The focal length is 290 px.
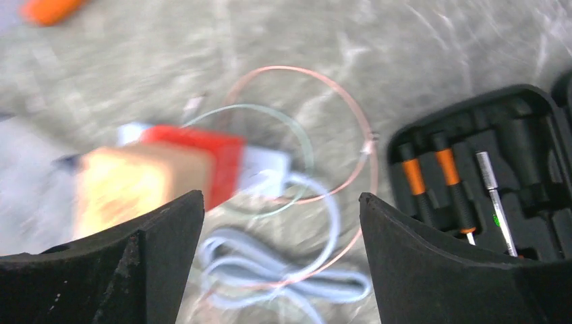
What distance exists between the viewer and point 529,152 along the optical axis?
25.3 centimetres

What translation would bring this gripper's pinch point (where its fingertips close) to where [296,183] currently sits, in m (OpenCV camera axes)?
(0.011, 0.006, 0.156)

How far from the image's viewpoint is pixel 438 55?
0.27 metres

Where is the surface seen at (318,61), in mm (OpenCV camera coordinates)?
(27, -99, 291)

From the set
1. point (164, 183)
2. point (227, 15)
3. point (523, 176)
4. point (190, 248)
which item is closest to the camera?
point (190, 248)

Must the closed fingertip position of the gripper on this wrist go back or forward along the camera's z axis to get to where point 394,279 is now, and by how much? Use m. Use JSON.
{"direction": "back", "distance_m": 0.054}

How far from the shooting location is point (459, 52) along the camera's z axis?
0.890ft

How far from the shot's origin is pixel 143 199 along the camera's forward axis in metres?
0.17

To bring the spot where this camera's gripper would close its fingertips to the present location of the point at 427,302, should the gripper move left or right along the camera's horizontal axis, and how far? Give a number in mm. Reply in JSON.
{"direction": "right", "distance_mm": 40}

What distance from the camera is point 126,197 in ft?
0.55

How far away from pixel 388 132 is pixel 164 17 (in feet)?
0.86

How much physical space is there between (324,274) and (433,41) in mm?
250

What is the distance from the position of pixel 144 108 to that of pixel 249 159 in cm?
14.3

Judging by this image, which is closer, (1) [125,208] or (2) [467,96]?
(1) [125,208]

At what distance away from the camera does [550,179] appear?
251 millimetres

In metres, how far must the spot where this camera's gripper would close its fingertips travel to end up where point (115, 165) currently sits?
0.10

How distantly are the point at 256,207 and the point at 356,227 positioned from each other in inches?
4.20

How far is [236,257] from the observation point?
32.2 cm

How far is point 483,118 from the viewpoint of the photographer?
260mm

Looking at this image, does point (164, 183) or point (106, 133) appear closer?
point (164, 183)

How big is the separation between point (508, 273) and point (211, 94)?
30.3 cm

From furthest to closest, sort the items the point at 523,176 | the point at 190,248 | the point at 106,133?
1. the point at 106,133
2. the point at 523,176
3. the point at 190,248

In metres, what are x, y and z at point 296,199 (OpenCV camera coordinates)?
(0.005, 0.040, 0.304)

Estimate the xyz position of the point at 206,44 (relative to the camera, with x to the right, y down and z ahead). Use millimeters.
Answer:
(-89, -122, 305)

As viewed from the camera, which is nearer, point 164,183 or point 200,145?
point 164,183

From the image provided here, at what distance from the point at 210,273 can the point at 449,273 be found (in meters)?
0.31

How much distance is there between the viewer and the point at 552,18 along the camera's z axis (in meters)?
0.26
